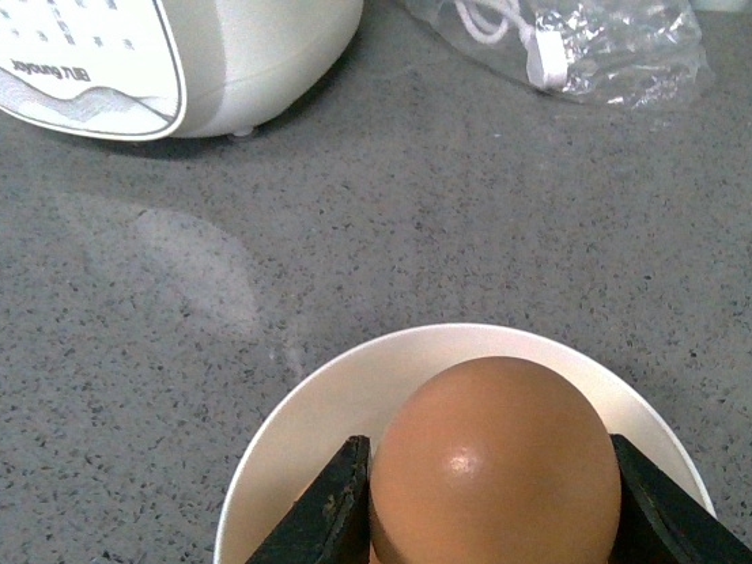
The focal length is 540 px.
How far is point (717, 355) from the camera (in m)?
0.21
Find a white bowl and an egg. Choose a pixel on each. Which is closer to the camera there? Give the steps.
White bowl: pixel (351, 397), depth: about 15.8 cm
Egg: pixel (497, 492), depth: about 7.8 cm
Depths: 7.8 < 15.8
Closer: egg
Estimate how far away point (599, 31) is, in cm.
31.5
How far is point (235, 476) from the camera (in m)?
0.13
